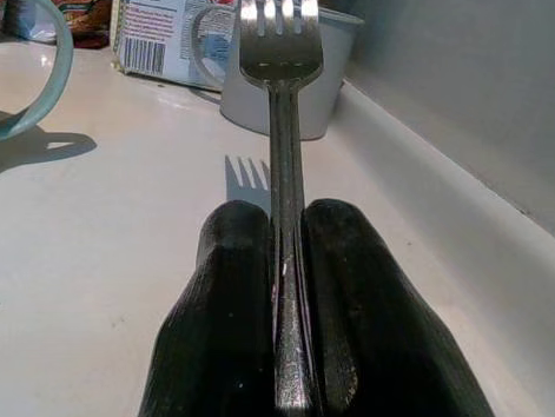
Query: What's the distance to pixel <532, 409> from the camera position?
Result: 13.2 cm
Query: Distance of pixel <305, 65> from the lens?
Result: 13.6 cm
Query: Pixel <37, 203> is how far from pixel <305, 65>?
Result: 10.5 cm
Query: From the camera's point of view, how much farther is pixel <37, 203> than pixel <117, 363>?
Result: 5.3 cm
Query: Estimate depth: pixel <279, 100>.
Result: 12.9 cm
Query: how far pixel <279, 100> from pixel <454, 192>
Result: 10.3 cm
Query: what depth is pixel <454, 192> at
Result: 20.0 cm
